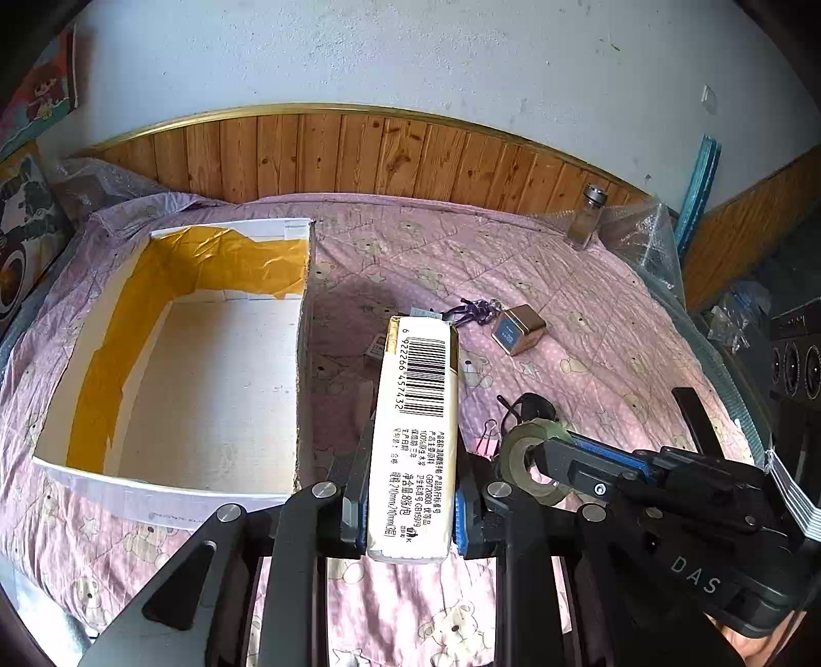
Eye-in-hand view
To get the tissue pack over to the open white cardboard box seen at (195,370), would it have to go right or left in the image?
Left

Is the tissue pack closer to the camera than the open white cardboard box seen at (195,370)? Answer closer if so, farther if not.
Closer

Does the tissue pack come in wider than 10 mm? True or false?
True

